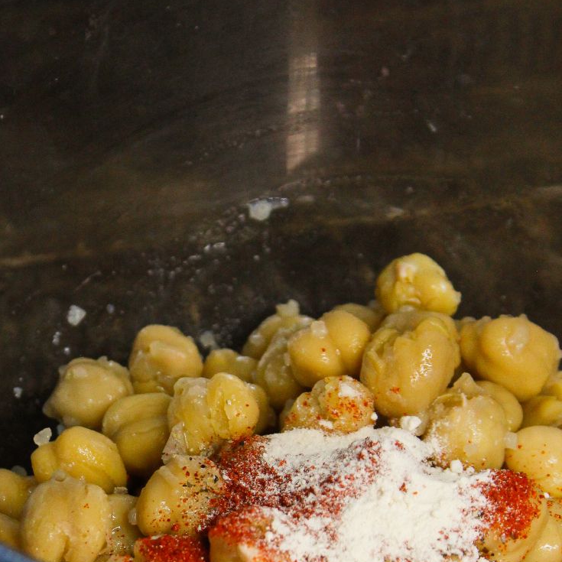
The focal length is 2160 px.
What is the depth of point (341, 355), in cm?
29.4
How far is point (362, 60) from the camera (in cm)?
31.0
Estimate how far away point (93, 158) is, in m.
0.311
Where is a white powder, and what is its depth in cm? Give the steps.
Location: (372, 509)
Opposite edges: (265, 463), (480, 534)
Span in pixels = sqrt((480 - 265)^2 + (534 - 463)^2) = 226 px
Actual span ≈ 2.8 cm
Distance from the camera = focal length * actual span / span in pixels = 2160 * 2.8 / 226 = 26.8 cm
